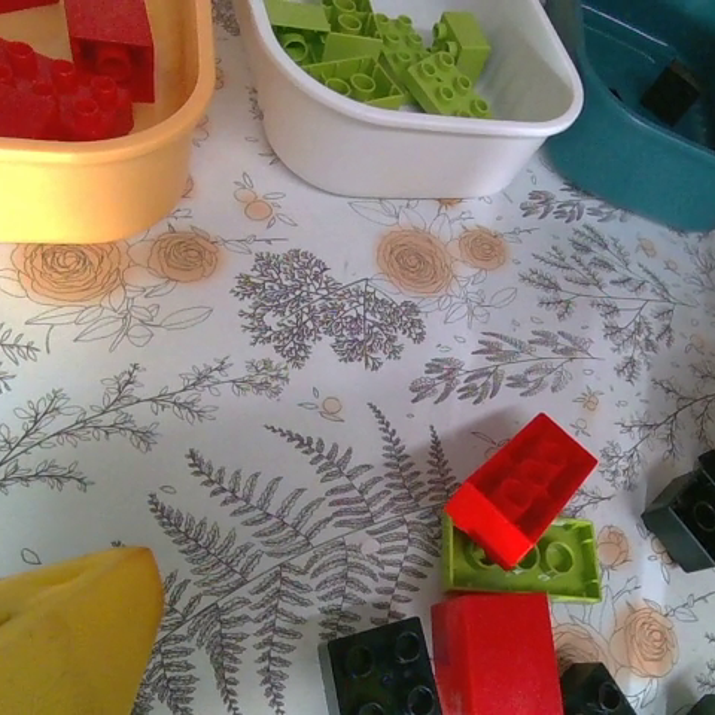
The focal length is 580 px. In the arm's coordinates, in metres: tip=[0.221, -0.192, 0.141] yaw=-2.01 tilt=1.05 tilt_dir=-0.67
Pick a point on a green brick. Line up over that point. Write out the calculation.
Green brick: at (559, 569)
Spot straight below the gripper: (309, 646)
Gap right in the picture ≈ 0.095 m
Gap up in the picture ≈ 0.029 m
Picture right, in the arm's axes = (cos(yaw), sin(yaw)) = (cos(-2.01), sin(-2.01)) = (-0.425, -0.905)
Picture up, in the arm's axes = (-sin(yaw), cos(yaw)) = (0.905, -0.425)
Move = gap right · picture right + gap up · picture up = 0.095 · (-0.425, -0.905) + 0.029 · (0.905, -0.425) = (-0.014, -0.098) m
Goal = tip + move = (0.221, -0.192) + (-0.014, -0.098) = (0.207, -0.290) m
Length of the move = √((-0.014)² + (-0.098)²) = 0.099 m
Lined up to begin with (within 0.02 m)? 0.099 ≥ 0.02, so no
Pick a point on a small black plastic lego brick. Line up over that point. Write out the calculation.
Small black plastic lego brick: at (691, 514)
Spot straight below the gripper: (309, 646)
Gap right in the picture ≈ 0.154 m
Gap up in the picture ≈ 0.053 m
Picture right, in the arm's axes = (cos(yaw), sin(yaw)) = (cos(-2.01), sin(-2.01)) = (-0.425, -0.905)
Picture up, in the arm's axes = (-sin(yaw), cos(yaw)) = (0.905, -0.425)
Move = gap right · picture right + gap up · picture up = 0.154 · (-0.425, -0.905) + 0.053 · (0.905, -0.425) = (-0.017, -0.162) m
Goal = tip + move = (0.221, -0.192) + (-0.017, -0.162) = (0.204, -0.354) m
Length of the move = √((-0.017)² + (-0.162)²) = 0.163 m
Lined up to begin with (within 0.02 m)? 0.163 ≥ 0.02, so no
